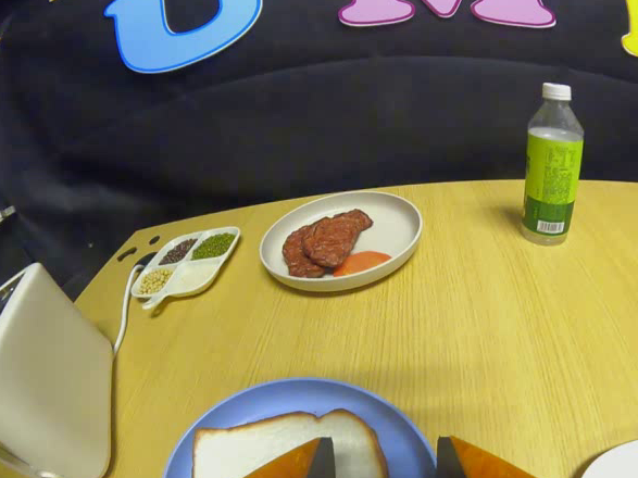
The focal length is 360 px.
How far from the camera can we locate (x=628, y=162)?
0.493 metres

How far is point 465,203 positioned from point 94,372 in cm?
52.6

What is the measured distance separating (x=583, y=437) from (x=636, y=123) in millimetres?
654

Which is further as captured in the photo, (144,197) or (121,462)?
(144,197)

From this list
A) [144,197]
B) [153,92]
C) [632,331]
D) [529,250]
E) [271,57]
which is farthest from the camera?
[144,197]

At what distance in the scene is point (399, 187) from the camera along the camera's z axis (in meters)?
0.572

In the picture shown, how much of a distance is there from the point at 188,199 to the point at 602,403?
2.521 feet

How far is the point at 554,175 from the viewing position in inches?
12.10

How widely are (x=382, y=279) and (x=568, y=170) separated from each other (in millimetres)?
245

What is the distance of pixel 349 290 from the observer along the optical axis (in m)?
0.376

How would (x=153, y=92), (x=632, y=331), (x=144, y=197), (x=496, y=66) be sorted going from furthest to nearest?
1. (x=144, y=197)
2. (x=153, y=92)
3. (x=496, y=66)
4. (x=632, y=331)

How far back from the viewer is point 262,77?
542mm

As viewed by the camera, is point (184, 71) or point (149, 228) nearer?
point (184, 71)

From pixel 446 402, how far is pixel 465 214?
308mm

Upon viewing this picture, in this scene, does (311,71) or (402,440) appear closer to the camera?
(402,440)

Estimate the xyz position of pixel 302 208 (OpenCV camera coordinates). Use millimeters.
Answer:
(-24, -52, 515)

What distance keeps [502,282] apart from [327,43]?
48.1 cm

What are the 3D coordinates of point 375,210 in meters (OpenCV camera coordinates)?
(0.076, -0.046, 0.486)

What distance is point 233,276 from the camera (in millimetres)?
459

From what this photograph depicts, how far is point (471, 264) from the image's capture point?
36.1 centimetres

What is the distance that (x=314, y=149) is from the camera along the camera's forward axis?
0.614 meters

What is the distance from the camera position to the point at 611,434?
5.99 inches

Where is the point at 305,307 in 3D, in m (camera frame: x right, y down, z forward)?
(-0.015, 0.082, 0.369)
